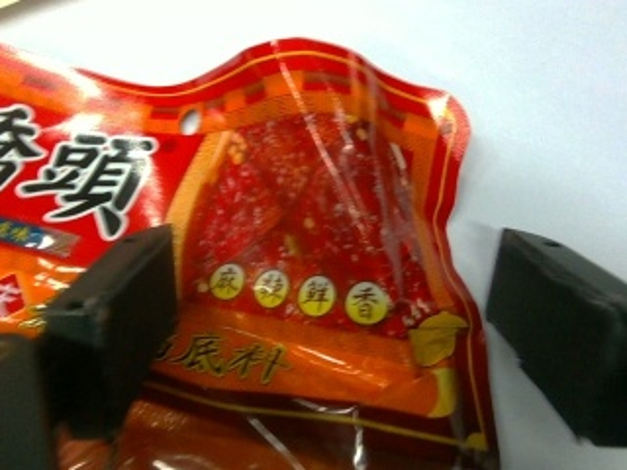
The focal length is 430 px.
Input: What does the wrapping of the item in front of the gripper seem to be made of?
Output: It seems to be made of shiny, flexible plastic film.
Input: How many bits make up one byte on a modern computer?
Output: Eight bits
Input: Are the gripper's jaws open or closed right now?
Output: They are open.
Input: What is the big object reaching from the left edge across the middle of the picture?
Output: It is a sealed food packet with Chinese writing on it.
Input: Range to the spot at pixel (339, 132)?
Output: 9.7 cm or so.
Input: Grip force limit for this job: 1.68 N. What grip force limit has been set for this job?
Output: The grip force limit is set to 1.68 N.
